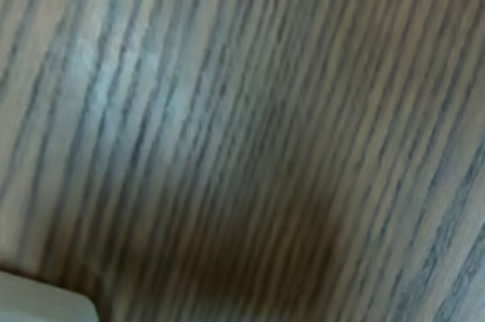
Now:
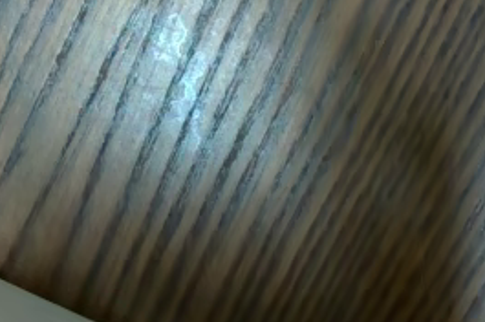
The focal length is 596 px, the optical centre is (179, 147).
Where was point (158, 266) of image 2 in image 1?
[96, 234]
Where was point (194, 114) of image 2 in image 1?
[107, 112]
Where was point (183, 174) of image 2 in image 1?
[106, 160]
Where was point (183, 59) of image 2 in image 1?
[93, 71]
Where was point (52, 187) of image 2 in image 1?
[7, 185]
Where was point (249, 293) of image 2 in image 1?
[169, 245]
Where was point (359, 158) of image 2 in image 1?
[233, 127]
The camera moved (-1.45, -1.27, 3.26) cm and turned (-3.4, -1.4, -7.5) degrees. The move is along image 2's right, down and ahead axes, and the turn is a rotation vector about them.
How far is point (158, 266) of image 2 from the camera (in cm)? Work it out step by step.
Same point in image 1: (96, 234)
Lens distortion: small
Corrected for the turn = (96, 234) rotated by (3.4, 1.4, 7.5) degrees = (103, 188)
Disparity in y = 188 - 266 = -78 px
Pixels from centre = 188 - 147 = 41 px
Depth = (focal length × move down - pixels from centre × move ahead) / disparity = (596 × (-1.27) - 41 × 3.26) / (-78) = (-756.92 - 133.66) / (-78) = -890.58 / (-78) = 11.4 cm
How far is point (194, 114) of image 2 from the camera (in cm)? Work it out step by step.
Same point in image 1: (107, 112)
Lens distortion: small
Corrected for the turn = (107, 112) rotated by (3.4, 1.4, 7.5) degrees = (129, 68)
Disparity in x = 129 - 194 = -65 px
Pixels from centre = 129 - 179 = -50 px
Depth = (focal length × move right - pixels from centre × move ahead) / disparity = (596 × (-1.45) - (-50) × 3.26) / (-65) = (-864.2 - (-163)) / (-65) = -701.2 / (-65) = 10.8 cm
